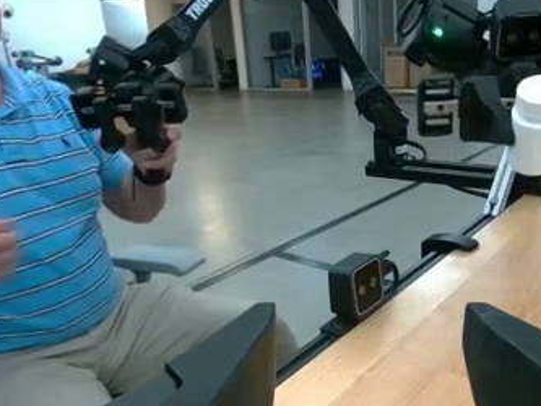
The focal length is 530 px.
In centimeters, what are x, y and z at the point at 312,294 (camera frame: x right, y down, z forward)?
(19.2, 40.9, 232.2)

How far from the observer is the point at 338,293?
450 millimetres

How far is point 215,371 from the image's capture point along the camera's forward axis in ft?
0.24

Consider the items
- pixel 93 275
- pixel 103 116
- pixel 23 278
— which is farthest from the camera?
pixel 93 275

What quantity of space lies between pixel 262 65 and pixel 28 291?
5468 millimetres

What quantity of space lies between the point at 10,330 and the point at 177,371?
71.8cm

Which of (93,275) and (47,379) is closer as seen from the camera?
(47,379)

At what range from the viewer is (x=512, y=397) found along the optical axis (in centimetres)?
7.9

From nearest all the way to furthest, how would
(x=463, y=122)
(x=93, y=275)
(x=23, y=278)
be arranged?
(x=463, y=122), (x=23, y=278), (x=93, y=275)

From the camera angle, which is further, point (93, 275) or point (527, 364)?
point (93, 275)

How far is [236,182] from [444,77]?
152.55 inches

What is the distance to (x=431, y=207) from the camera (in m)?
3.26

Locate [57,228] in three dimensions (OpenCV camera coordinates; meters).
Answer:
(-0.277, 0.034, 0.714)

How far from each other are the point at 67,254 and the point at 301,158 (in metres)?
4.20

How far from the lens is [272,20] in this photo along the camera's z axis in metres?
5.77

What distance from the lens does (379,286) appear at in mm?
474

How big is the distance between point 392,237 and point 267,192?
1.34m

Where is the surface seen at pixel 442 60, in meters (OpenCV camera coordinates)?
(0.176, -0.145, 0.530)

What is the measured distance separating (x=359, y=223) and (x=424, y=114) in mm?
2677

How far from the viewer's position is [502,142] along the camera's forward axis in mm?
415

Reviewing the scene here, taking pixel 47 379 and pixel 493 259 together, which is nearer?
pixel 493 259

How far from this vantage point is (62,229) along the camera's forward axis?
72.1 cm

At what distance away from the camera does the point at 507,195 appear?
0.70 m
